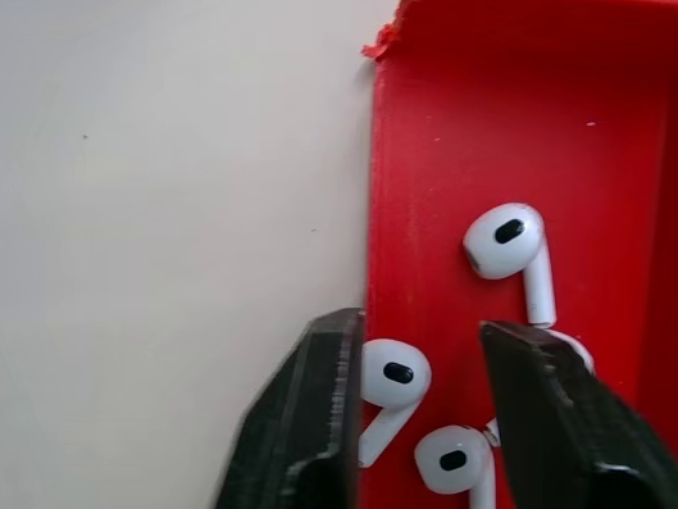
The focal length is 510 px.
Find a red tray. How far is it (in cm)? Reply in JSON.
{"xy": [656, 121], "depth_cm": 12.8}
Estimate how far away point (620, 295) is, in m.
0.130
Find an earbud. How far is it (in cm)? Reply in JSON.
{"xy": [454, 459], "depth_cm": 12.1}
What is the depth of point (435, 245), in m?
0.122
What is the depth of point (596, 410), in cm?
6.7
